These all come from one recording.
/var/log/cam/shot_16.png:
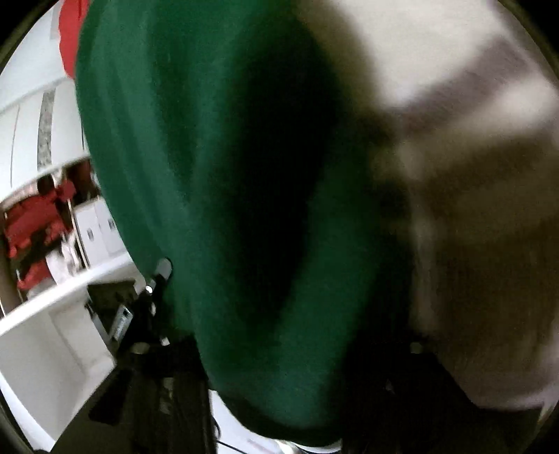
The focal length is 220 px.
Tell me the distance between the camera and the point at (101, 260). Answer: 1190 mm
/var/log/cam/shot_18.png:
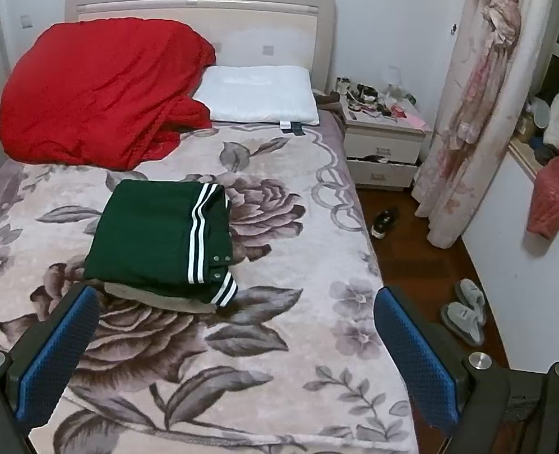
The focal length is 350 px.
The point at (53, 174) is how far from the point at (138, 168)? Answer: 350 mm
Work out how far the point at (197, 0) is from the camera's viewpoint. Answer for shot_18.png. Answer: 1192 mm
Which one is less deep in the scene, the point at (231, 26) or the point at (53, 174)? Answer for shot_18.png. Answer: the point at (53, 174)
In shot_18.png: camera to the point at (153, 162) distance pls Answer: 1209 mm
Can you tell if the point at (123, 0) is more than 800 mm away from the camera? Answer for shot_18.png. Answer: yes
